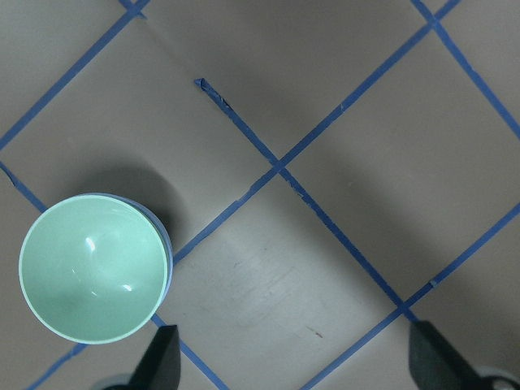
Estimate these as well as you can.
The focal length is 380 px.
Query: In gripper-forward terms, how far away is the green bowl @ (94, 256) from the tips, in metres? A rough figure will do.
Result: Roughly 0.28 metres.
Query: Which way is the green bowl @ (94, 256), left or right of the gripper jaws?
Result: Left, I think.
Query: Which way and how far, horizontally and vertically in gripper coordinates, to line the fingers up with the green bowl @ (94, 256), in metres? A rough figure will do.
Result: Shift 0.21 metres to the left and 0.05 metres down.
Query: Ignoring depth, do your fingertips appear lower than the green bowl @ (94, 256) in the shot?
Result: Yes.
